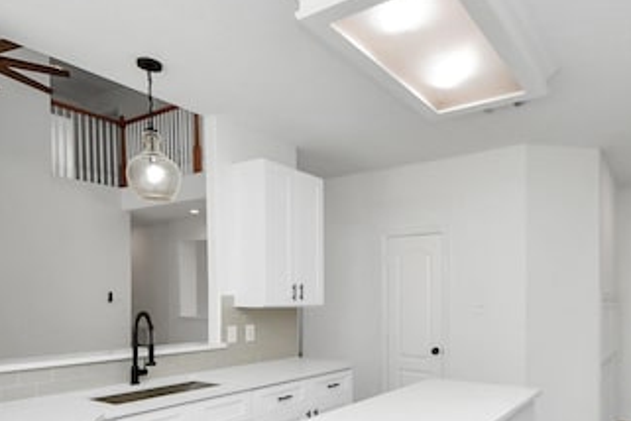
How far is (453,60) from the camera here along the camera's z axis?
2.20 m

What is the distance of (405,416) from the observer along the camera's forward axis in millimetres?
1843

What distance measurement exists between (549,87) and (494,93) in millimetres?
634

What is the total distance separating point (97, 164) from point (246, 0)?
418 cm

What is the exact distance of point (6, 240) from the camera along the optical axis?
4.82m

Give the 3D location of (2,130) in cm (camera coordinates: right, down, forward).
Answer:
(-280, -66, 491)

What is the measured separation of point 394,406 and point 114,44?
7.38 feet

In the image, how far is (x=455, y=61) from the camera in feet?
7.26

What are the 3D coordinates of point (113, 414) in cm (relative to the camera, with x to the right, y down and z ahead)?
(-91, 95, 219)

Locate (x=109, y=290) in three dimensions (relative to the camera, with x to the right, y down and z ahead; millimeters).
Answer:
(-2289, 964, 5656)

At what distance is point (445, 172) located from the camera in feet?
14.4

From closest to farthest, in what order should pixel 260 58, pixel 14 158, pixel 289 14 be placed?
pixel 289 14 → pixel 260 58 → pixel 14 158

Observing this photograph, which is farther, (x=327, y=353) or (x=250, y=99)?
(x=327, y=353)

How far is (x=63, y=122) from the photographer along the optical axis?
5.53 metres

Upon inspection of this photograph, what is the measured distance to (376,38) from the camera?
2080 millimetres

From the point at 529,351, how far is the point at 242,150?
279 centimetres

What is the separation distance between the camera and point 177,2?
7.49 ft

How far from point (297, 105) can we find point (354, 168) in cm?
161

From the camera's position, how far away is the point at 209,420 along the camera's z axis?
2549mm

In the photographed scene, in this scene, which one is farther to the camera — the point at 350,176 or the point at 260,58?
the point at 350,176

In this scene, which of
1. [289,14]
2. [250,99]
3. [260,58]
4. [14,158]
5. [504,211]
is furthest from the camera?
[14,158]

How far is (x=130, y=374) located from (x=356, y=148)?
8.16 ft

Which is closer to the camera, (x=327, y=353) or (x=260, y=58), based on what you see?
(x=260, y=58)
